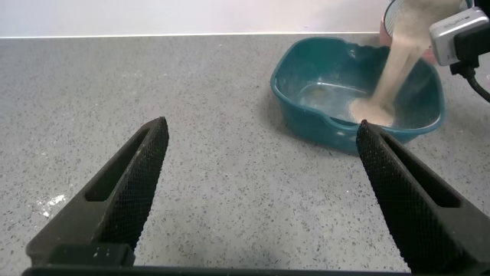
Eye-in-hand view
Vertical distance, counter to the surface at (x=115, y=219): 193 millimeters
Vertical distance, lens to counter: 265 millimeters
